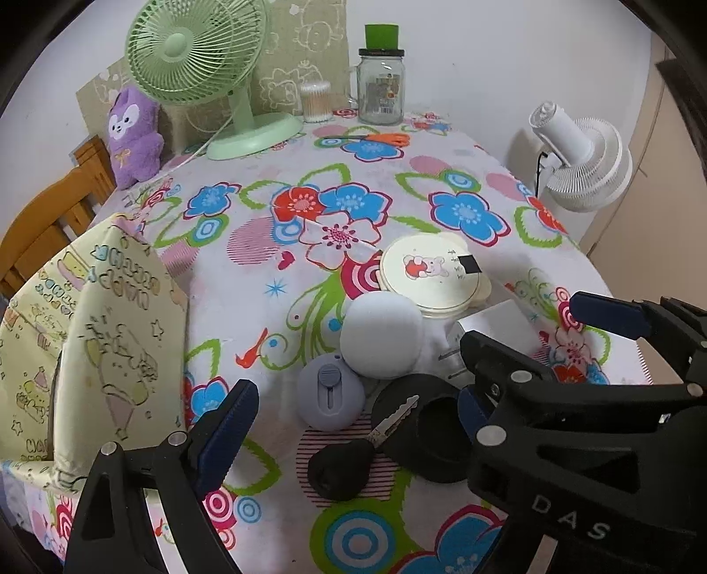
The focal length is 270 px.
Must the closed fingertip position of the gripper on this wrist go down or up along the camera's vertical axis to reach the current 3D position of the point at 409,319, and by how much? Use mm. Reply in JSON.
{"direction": "up", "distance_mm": 29}

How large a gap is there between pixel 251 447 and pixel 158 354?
0.251 ft

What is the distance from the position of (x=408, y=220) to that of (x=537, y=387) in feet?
0.633

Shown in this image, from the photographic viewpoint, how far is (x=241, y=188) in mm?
278

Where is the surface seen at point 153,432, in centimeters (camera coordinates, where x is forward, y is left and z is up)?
(9.7, 10.1, -6.2)

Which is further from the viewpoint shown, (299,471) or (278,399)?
(278,399)

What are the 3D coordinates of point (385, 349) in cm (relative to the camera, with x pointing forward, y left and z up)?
(14.5, -1.6, -2.2)

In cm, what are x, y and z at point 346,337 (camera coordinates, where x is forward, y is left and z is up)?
(15.0, 0.6, -1.6)

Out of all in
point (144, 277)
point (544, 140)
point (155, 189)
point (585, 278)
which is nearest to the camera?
point (144, 277)

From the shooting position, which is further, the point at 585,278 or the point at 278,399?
the point at 585,278

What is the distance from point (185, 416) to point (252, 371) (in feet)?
0.186

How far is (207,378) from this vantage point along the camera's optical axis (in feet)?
0.506

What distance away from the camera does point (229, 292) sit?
0.628 ft

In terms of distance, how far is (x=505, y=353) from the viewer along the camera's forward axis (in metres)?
0.086

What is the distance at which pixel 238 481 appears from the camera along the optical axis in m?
0.120

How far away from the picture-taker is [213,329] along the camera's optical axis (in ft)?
0.573

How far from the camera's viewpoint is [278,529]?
0.345 feet

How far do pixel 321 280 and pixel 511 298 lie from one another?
0.142 metres

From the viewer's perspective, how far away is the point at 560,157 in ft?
1.394

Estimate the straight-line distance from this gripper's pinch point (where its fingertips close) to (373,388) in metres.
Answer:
0.023

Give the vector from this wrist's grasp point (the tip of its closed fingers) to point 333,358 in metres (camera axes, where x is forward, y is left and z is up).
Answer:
(0.020, 0.012, 0.007)

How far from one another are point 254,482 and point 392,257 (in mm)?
171

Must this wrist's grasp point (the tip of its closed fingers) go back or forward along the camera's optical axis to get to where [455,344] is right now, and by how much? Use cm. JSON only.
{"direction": "forward", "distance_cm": 2.8}

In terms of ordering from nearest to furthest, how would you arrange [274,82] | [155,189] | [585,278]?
1. [585,278]
2. [155,189]
3. [274,82]

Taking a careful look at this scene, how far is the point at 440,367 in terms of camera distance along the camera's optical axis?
0.155 meters

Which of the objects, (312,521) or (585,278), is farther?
(585,278)

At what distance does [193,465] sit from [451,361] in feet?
0.472
